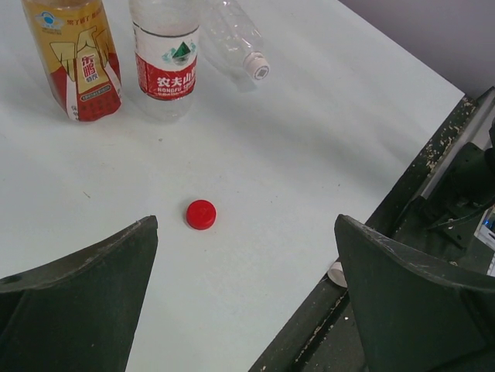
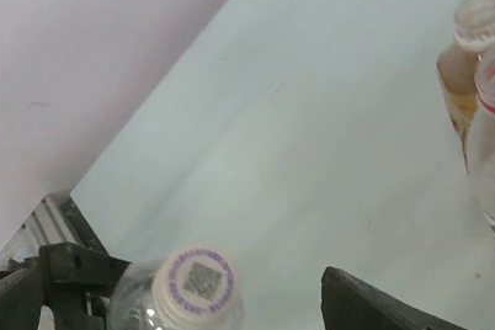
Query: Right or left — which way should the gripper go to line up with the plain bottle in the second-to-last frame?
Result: left
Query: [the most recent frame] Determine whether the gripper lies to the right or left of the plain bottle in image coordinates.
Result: left
